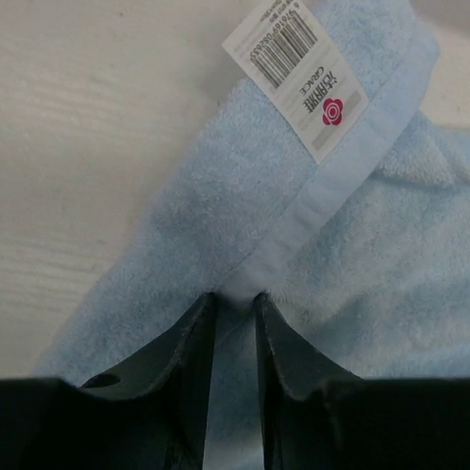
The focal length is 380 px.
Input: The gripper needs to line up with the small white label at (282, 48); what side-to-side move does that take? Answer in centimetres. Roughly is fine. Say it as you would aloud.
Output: Right two centimetres.
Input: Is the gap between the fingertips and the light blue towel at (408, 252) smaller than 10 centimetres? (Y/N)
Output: Y.
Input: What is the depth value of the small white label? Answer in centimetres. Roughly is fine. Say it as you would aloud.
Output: Fifteen centimetres.
